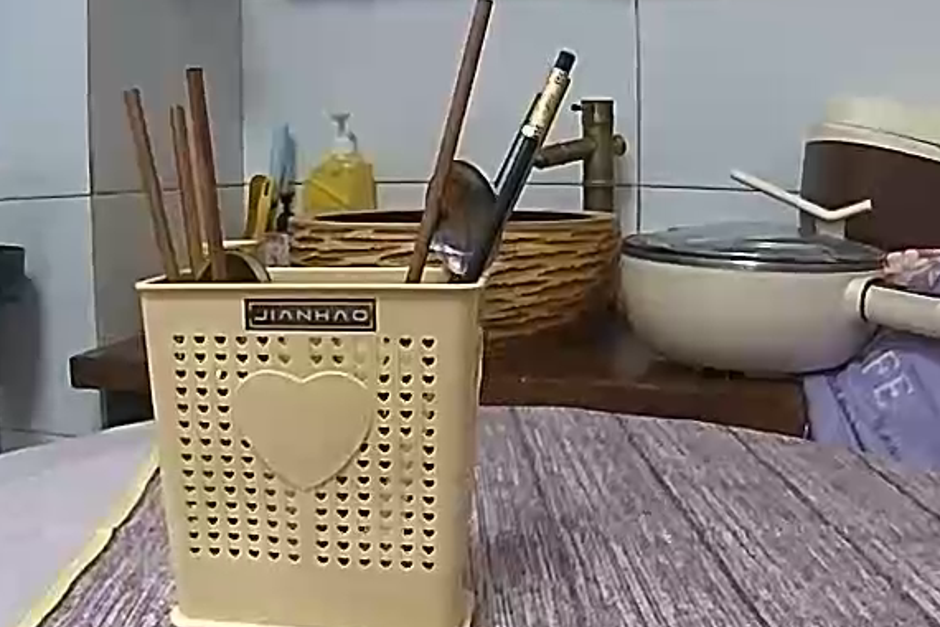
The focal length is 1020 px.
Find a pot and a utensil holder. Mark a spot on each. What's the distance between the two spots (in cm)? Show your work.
Pot: at (756, 299), depth: about 88.4 cm
Utensil holder: at (315, 396), depth: about 40.6 cm
Gap in the image plane: about 39.9 cm
Depth gap = 88.4 - 40.6 = 47.8 cm
Straight-line distance = sqrt(gap in the image plane^2 + depth gap^2) = sqrt(39.9^2 + 47.8^2) = 62.3 cm
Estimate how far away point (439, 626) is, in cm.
42.2
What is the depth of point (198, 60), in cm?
137.3
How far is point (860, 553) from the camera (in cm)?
49.1
